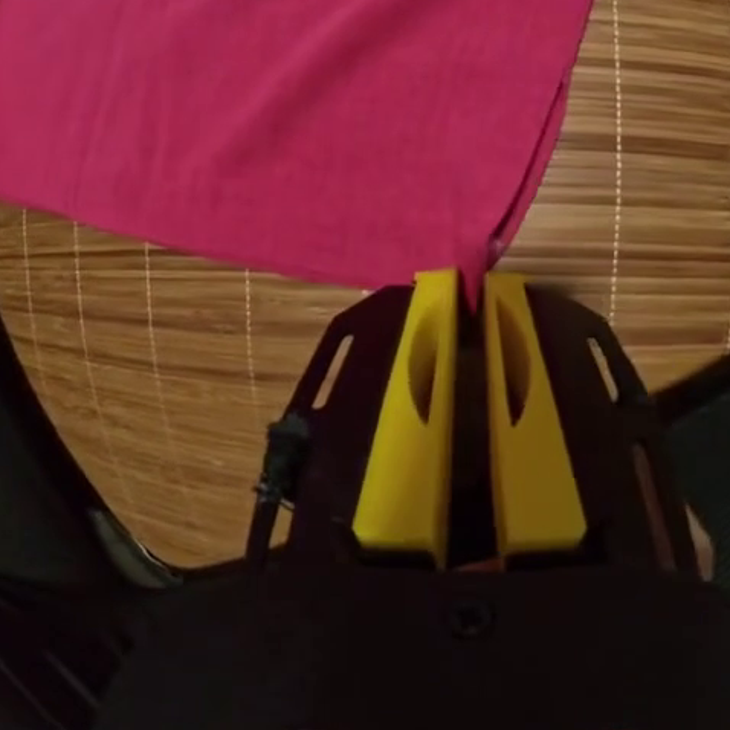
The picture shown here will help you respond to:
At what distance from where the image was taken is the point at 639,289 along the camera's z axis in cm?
18.9

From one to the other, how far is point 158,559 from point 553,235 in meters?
0.456

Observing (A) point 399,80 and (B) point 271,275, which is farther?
(B) point 271,275

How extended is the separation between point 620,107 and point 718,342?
145 millimetres

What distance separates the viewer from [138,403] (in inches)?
12.53

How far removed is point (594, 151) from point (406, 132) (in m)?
0.101

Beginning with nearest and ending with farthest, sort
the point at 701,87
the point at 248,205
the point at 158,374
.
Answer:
the point at 701,87
the point at 248,205
the point at 158,374

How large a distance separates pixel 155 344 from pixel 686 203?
347mm

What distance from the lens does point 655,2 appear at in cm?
13.5

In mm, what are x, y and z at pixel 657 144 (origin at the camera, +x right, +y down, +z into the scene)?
(148, -112, 163)

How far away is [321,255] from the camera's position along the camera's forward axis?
0.787ft

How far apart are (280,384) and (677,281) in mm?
241

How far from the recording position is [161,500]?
0.353 m

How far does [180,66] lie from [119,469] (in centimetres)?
32.5

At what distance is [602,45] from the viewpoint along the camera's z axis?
155 millimetres

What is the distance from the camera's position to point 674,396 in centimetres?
20.2

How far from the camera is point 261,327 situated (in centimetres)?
25.9

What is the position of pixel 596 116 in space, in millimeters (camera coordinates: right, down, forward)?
(114, -126, 169)

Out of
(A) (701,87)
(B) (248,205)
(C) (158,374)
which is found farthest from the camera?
(C) (158,374)

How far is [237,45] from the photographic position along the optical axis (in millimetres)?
215

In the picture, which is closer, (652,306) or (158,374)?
(652,306)

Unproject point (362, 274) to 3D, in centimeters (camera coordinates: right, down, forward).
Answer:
(-0.2, -5.1, 23.6)
